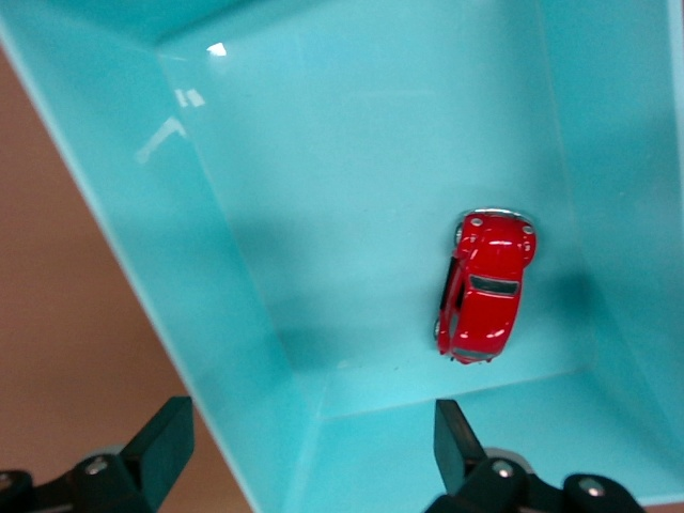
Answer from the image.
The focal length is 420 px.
**Question:** How far off is the point at (x=305, y=410) from the blue box at (x=213, y=267), in cm?
**Answer:** 14.4

**Question:** For this image, determine the depth of the point at (x=77, y=98). (in cm)
**Answer:** 19.0

**Question:** Is the distance from the camera to the point at (x=305, y=410) greater than the distance to the red beetle toy at (x=486, y=285)?
**Answer:** yes

**Question:** Has the blue box at (x=213, y=267) got more than 10cm of space between it and the camera?
**Answer:** yes

**Question:** How far away does the point at (x=633, y=343) sit from the point where this was shot, in cm?
**Answer:** 22.9

**Question:** The point at (x=501, y=496) or the point at (x=280, y=309): which one is nearer the camera?
**Answer:** point at (x=501, y=496)

**Question:** how far apart the red beetle toy at (x=486, y=285) and the point at (x=633, y=343)
(in cm)
**Answer:** 8.4

